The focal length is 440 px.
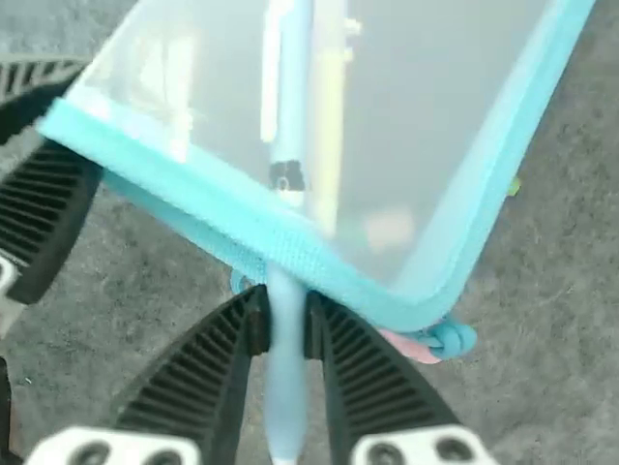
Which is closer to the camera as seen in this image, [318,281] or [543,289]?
[318,281]

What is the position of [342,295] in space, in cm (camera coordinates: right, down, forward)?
(1.2, 2.1, 13.6)

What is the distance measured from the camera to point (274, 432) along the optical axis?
0.460 ft

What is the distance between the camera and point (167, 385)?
91 millimetres

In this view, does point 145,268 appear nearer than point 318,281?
No

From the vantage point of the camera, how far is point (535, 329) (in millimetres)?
255

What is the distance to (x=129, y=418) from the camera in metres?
0.08

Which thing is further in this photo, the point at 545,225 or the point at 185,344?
the point at 545,225

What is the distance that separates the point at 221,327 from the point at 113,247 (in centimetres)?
15.0

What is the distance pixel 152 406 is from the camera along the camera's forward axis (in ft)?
0.28

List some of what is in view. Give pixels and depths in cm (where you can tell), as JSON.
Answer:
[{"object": "pale blue pen", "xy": [287, 408], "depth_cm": 13.7}, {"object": "pouch", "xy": [406, 116]}]

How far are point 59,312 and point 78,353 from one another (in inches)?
1.05

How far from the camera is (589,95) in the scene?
8.84 inches

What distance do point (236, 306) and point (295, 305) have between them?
0.02 m

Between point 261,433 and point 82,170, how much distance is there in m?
0.20

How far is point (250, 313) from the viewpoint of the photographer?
0.392ft

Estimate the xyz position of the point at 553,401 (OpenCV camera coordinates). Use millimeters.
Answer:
(151, 105, 266)

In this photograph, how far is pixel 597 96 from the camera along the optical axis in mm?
225
